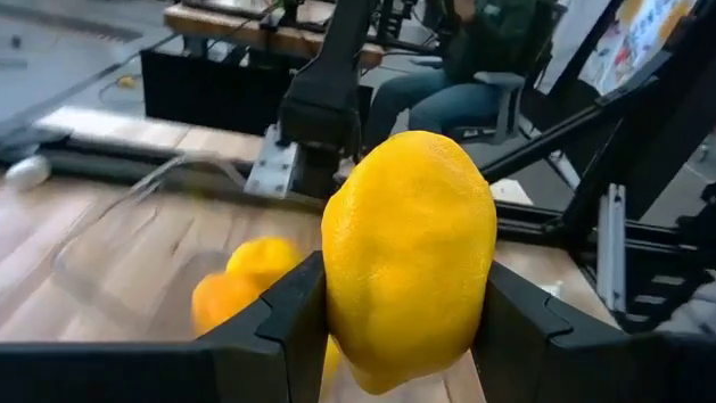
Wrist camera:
For my depth test, please say which of pixel (x=118, y=38) and the table near (x=240, y=26) is the farther object. Tell me briefly.
=> That's pixel (x=118, y=38).
Ranking pixel (x=106, y=188) and pixel (x=626, y=346) by distance from the camera, which comes out farther? Tell me briefly.
=> The more distant is pixel (x=106, y=188).
distance from camera to pixel (x=568, y=290)? Tell me briefly.
=> It's 17.4 inches away.
How far does the camera sit from pixel (x=261, y=114)? Tell me briefly.
=> Approximately 54.2 inches.
please estimate depth for pixel (x=593, y=164)
Tell me briefly.
=> Looks like 18.3 inches.
Find the distance between pixel (x=32, y=108) and the camera. Tell me briefly.
=> 86.2 inches.
Length of the straight line joining pixel (x=118, y=38) and pixel (x=32, y=108)? Tell me briefly.
=> roughly 63.2 inches
dist the table near (x=240, y=26) to pixel (x=261, y=114)? Tell me briefly.
=> Best guess: 11.9 inches.
